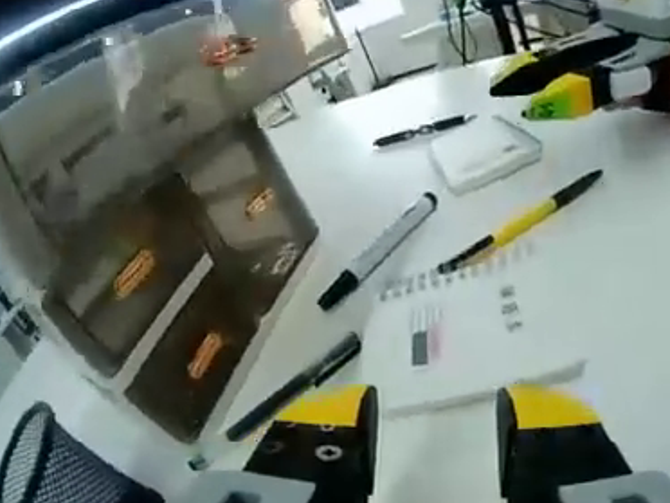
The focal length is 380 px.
**Question:** Is point column 618, row 132 more remote from the camera than point column 629, row 6? (Y/N)
**Answer:** Y

**Question:** Is point column 597, row 350 in excess of 300 mm from the lens? (Y/N)
**Answer:** N

**Question:** At what distance from the camera does point column 532, row 208 appear? Tell me briefly.
**Answer:** Approximately 247 mm.

**Question:** How far away from the viewer does point column 377, row 330 sit? Tell me briefly.
**Answer:** 230 mm.

**Question:** Point column 254, row 228 — depth? Tell me briefly.
**Answer:** I'd estimate 304 mm.

**Question:** Checking: how far is point column 395, row 60 from my camera right now? Tell me briefly.
**Answer:** Somewhere near 3977 mm.

